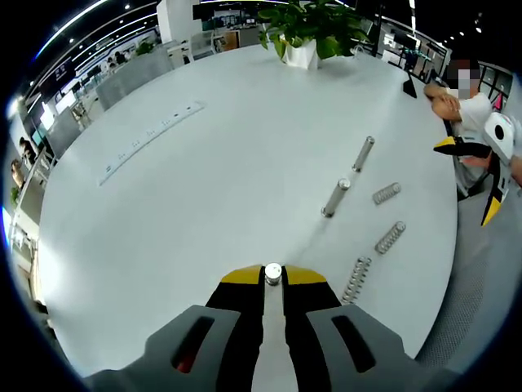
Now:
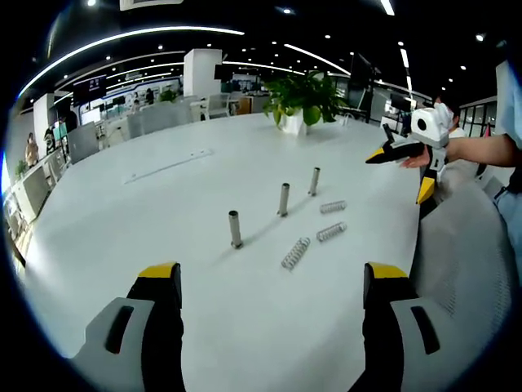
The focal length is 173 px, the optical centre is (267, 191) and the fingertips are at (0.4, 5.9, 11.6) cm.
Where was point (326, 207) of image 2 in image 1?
[379, 196]
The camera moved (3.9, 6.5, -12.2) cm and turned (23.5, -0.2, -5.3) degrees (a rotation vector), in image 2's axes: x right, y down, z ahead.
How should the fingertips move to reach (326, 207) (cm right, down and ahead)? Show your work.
Same point in image 1: (379, 196)
Lens distortion: noticeable, but triangulation still works here
Without the rotation = (379, 196) rotated by (-23.5, 0.2, 5.3) degrees = (389, 285)
Disparity in y = 285 - 207 = 78 px
Pixels from centre = 285 - 191 = 94 px
Depth = (focal length * move down - pixels from centre * move ahead) / disparity = (173 * 6.5 - 94 * (-12.2)) / 78 = (1124.5 - (-1146.8)) / 78 = 2271.3 / 78 = 29.1 cm
Right of the camera: about 10.3 cm
Down from the camera: about 2.9 cm
Offset = (right, down, depth) - fingertips = (10.3, 2.9, 29.1) - (0.4, 5.9, 11.6) = (9.9, -3.0, 17.5) cm
Between the fingers? no
